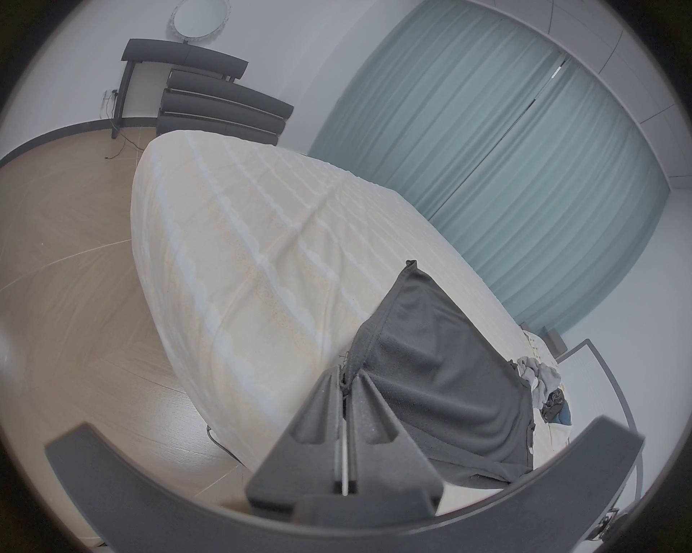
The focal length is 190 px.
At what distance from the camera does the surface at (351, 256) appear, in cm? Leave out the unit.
31
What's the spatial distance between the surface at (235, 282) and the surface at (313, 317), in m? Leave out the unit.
0.08
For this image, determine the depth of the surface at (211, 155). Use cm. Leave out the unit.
26
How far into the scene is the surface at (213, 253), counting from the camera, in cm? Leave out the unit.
17
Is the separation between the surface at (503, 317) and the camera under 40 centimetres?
no
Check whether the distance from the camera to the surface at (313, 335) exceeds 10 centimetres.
yes
